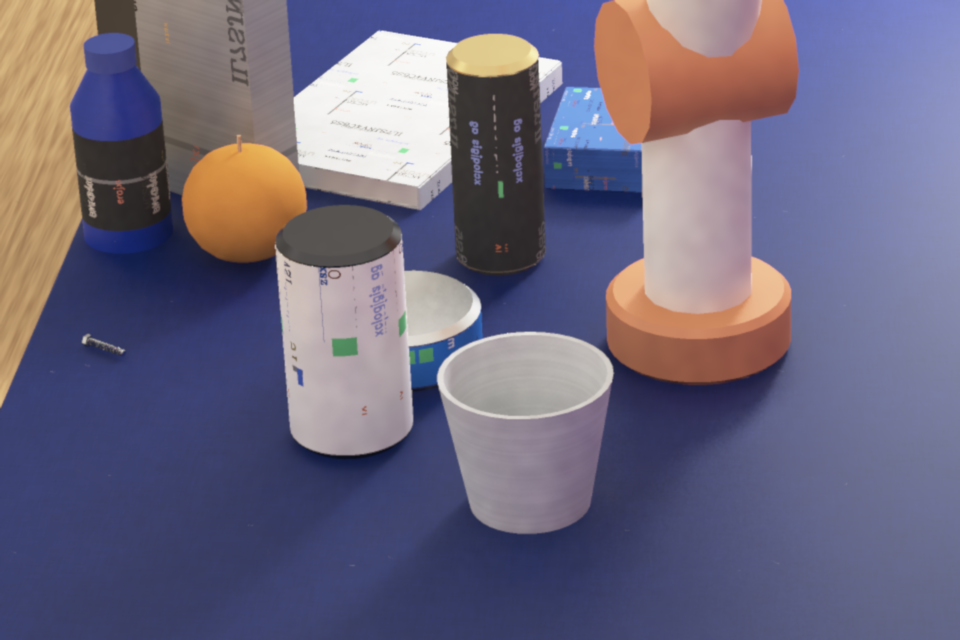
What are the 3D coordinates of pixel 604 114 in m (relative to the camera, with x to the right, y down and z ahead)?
(0.077, -0.127, 2.072)

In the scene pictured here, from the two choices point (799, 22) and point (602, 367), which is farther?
point (799, 22)

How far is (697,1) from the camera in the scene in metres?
1.724

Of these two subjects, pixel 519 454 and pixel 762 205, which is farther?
pixel 762 205

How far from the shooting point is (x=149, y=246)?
6.562 feet

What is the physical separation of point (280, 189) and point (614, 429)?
279mm

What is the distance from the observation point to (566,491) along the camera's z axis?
1.693m

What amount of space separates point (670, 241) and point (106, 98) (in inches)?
14.29

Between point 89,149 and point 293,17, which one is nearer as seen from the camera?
point 89,149

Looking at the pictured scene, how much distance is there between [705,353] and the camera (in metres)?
1.816

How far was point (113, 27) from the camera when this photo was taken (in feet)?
9.957

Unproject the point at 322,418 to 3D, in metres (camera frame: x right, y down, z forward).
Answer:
(-0.083, 0.052, 1.763)

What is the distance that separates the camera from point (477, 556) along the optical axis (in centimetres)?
168.7

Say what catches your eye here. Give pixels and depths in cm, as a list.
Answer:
- bolt (101,345): 189.0 cm
- can (496,154): 191.0 cm

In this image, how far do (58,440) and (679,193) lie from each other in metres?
0.361

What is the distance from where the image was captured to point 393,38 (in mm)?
2220

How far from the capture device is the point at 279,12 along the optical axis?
1.984 metres

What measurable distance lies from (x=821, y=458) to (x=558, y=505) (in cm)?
15.4
